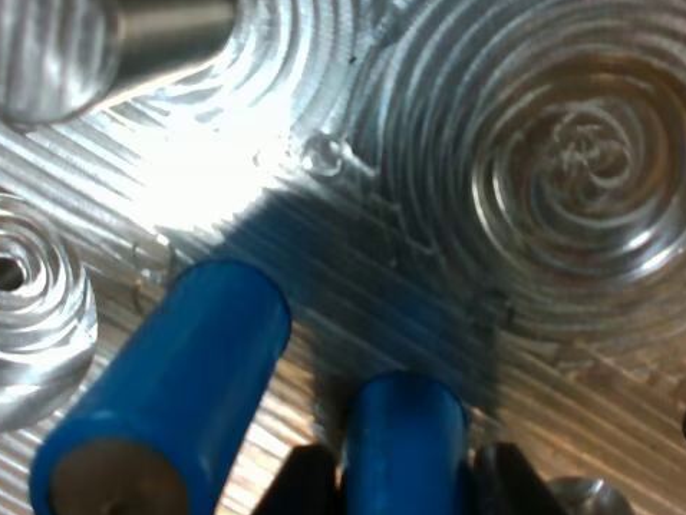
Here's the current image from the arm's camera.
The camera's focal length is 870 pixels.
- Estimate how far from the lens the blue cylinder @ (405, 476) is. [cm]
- about 9.8 cm
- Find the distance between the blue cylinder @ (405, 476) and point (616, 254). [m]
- about 0.043 m
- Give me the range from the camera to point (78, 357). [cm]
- about 12.8 cm
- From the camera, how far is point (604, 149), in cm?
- about 11.2 cm
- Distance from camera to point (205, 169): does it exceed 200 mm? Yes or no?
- no
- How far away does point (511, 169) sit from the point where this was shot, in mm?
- about 115 mm
